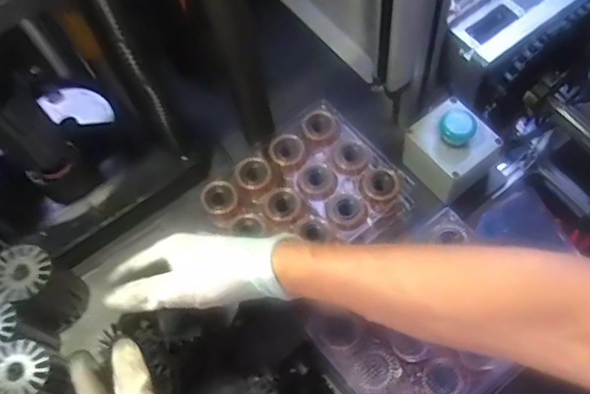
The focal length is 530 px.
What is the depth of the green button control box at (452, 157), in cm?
56.7
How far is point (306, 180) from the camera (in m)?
0.528
